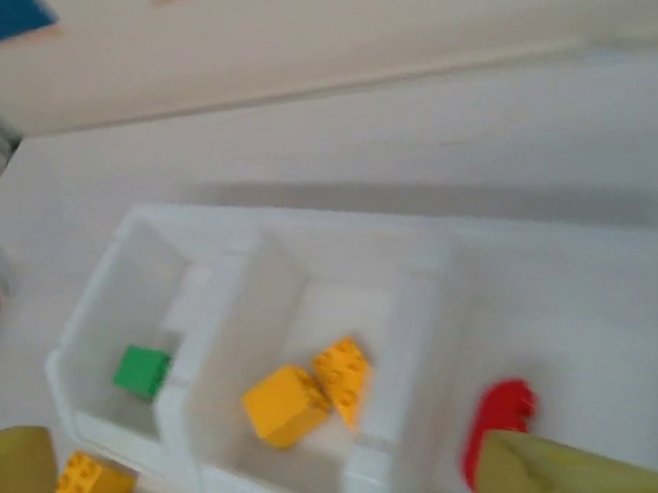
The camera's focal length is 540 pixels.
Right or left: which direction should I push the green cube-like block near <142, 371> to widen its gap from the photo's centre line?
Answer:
left
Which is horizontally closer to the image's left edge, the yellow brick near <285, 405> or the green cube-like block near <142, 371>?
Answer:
the green cube-like block
